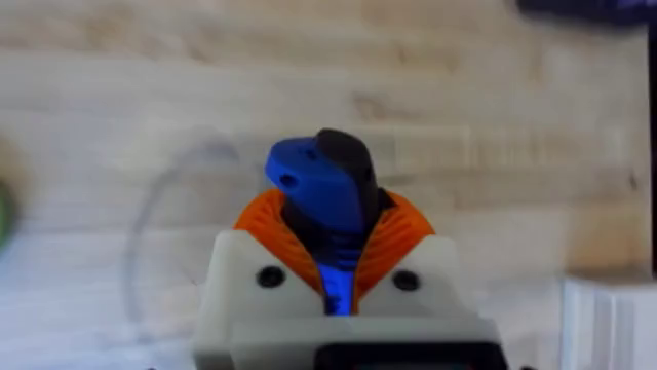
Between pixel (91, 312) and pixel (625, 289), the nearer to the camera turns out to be pixel (91, 312).
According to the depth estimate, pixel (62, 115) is 286mm from the camera.
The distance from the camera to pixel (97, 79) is 296mm.
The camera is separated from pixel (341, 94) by 358mm.
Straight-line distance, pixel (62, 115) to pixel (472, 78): 382mm.
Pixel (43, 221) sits 279mm from the camera.
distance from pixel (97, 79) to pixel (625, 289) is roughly 543mm
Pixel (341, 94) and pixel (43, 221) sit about 263mm from each other.
